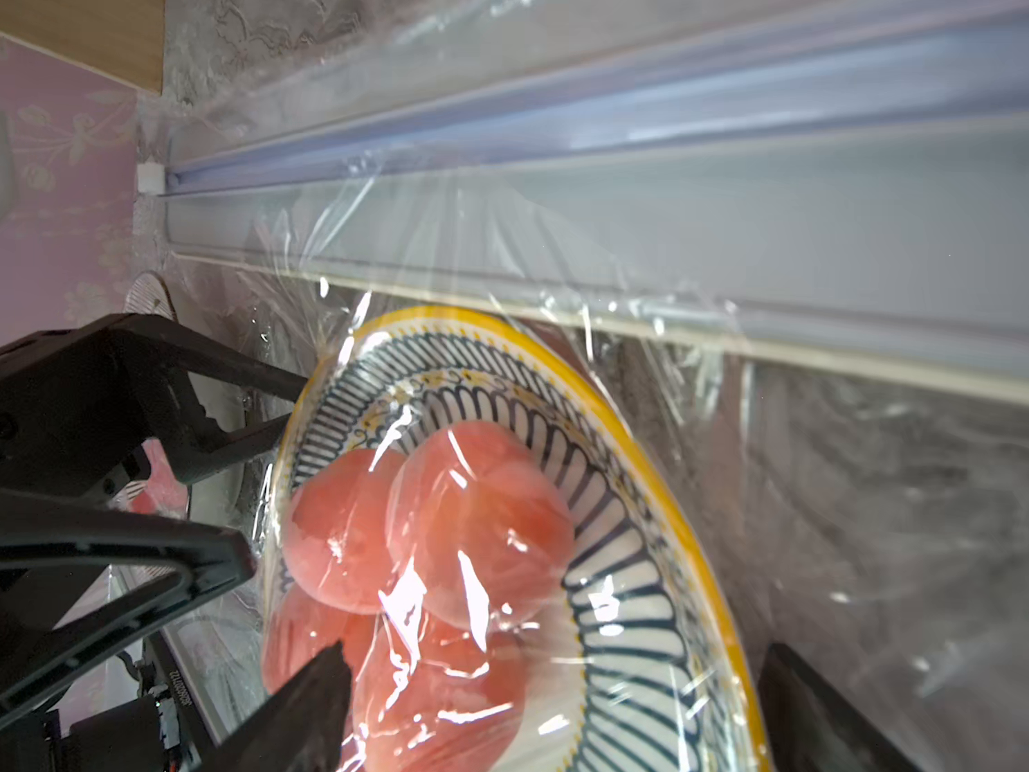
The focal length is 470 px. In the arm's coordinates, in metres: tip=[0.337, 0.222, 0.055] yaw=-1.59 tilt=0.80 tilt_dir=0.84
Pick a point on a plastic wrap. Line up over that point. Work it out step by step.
Plastic wrap: at (964, 546)
Spot straight below the gripper: (615, 628)
Offset right in the picture ~ 0.067 m
Offset up in the picture ~ 0.026 m
Picture right, in the arm's axes = (cos(yaw), sin(yaw)) = (cos(-1.59), sin(-1.59)) = (-0.019, -1.000)
Picture up, in the arm's axes = (-sin(yaw), cos(yaw)) = (1.000, -0.019)
Move = offset right * picture right + offset up * picture up = 0.067 * (-0.019, -1.000) + 0.026 * (1.000, -0.019) = (0.025, -0.067) m
New position = tip + move = (0.337, 0.222) + (0.025, -0.067) = (0.362, 0.155) m
Distance to move = sqrt(0.025**2 + (-0.067)**2) = 0.072 m
Already lined up (within 0.02 m)? 0.072 >= 0.02, so no
